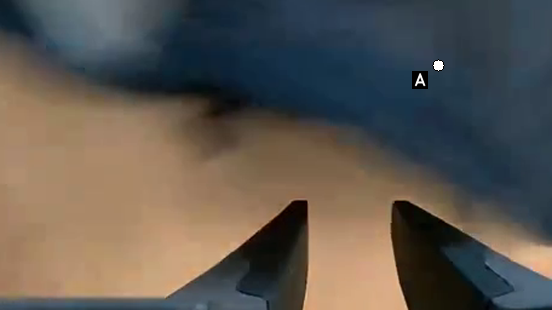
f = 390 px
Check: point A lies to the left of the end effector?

no

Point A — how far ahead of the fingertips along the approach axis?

7.2 centimeters

